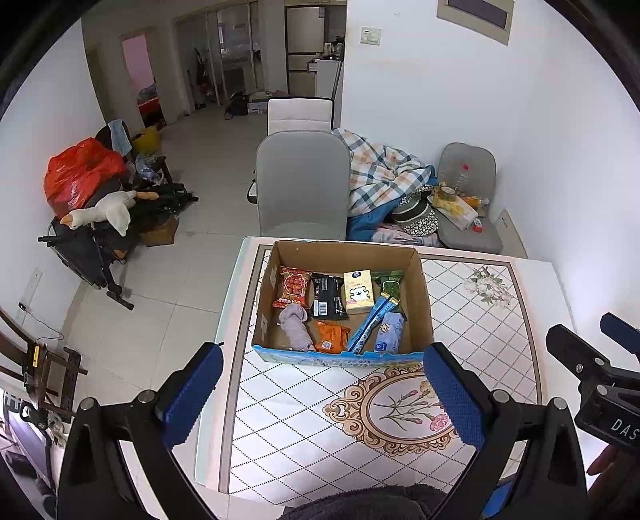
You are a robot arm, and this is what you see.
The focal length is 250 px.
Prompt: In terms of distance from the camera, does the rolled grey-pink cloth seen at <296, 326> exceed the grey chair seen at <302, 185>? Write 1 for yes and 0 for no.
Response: 0

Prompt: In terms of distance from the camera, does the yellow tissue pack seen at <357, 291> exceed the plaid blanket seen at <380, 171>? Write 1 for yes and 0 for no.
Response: 0

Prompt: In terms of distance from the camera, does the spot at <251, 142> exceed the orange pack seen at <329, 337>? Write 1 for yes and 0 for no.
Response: 1

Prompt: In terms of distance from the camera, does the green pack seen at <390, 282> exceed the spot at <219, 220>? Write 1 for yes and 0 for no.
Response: 0

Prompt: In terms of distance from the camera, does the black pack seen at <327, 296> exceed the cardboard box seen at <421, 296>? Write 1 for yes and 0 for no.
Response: 1

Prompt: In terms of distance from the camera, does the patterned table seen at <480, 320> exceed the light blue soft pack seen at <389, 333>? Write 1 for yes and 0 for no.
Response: 1

